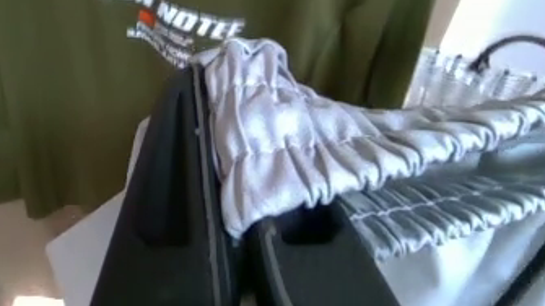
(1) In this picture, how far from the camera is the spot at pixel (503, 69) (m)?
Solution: Estimated at 1.049m.
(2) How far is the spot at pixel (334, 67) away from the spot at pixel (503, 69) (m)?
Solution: That's roughly 0.676m.
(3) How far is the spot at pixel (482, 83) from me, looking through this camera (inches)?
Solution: Close to 40.4in.
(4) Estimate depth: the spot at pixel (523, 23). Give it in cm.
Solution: It's about 118.0cm away.
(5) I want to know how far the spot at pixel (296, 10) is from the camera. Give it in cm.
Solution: 44.5cm from the camera.
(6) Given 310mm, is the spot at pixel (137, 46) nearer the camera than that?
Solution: No
